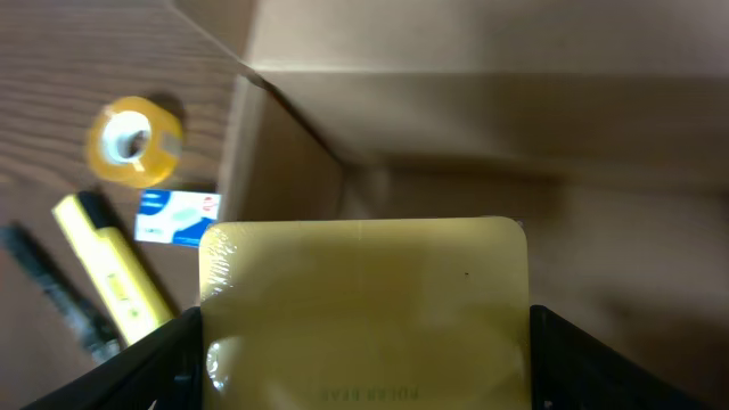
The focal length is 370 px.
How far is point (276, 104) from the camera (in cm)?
12.4
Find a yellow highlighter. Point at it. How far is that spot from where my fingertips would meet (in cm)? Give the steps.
Where the fingertips would meet: pixel (360, 339), depth ≈ 9.5 cm
Yellow highlighter: pixel (134, 303), depth ≈ 20.7 cm
Ahead = object depth − fingertip depth = 20.7 − 9.5 = 11.2 cm
Right of the fingertips ≈ -12.8 cm
Down from the fingertips ≈ 2.2 cm
Straight-line distance = √(ahead² + right² + down²) = √(11.2² + (-12.8)² + 2.2²) = 17.1 cm
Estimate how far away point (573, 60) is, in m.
0.094
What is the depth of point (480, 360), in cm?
8.6
